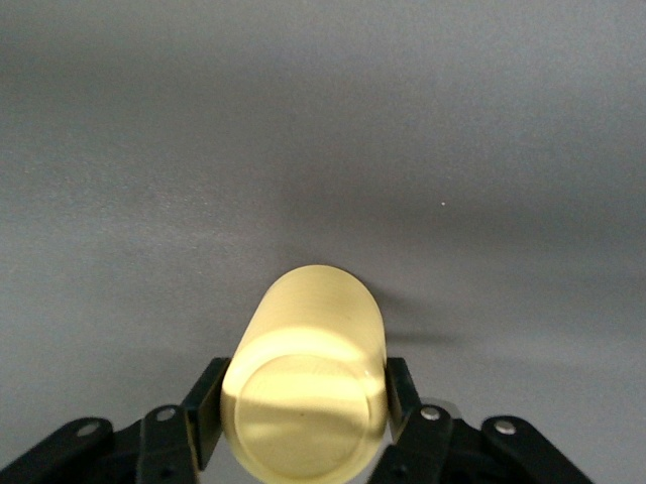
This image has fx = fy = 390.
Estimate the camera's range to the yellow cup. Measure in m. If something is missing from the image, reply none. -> 0.143 m
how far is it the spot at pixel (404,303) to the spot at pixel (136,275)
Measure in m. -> 0.148 m
